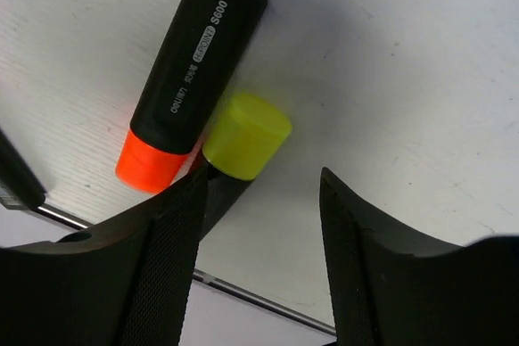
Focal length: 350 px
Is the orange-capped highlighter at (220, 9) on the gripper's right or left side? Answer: Left
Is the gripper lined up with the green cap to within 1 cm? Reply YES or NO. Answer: NO
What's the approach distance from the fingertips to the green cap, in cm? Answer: Around 0.5 cm
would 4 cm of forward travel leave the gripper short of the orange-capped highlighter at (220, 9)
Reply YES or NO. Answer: NO
